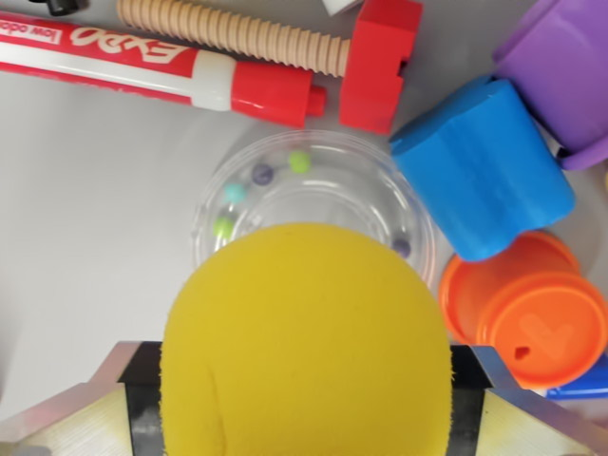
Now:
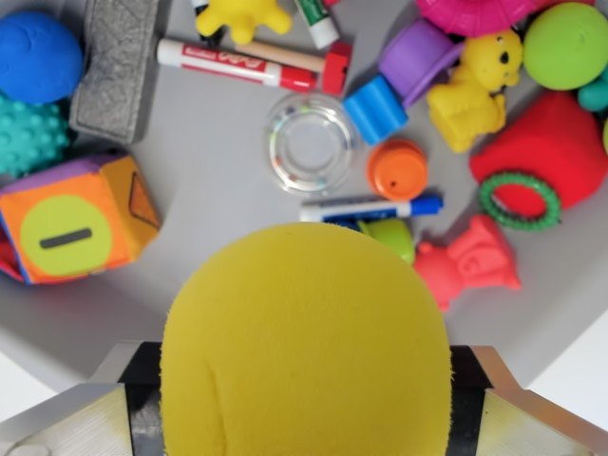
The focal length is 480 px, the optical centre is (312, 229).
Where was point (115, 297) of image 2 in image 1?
out of view
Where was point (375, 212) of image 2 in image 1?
hidden
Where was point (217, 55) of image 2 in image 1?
[66, 35]
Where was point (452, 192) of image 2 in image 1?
out of view
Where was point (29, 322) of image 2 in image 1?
out of view
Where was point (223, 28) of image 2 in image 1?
out of view
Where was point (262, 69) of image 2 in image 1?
[187, 70]
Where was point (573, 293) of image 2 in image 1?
out of view
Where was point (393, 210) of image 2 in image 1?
hidden
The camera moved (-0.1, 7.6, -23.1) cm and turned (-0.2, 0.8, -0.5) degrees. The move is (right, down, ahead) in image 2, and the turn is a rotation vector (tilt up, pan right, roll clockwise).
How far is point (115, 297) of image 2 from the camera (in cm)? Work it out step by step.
Same point in image 1: out of view, so can't triangulate
Depth by eye ≈ 43.3 cm
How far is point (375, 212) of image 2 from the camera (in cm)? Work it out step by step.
Same point in image 1: hidden, so can't triangulate
Depth by eye ≈ 40.4 cm
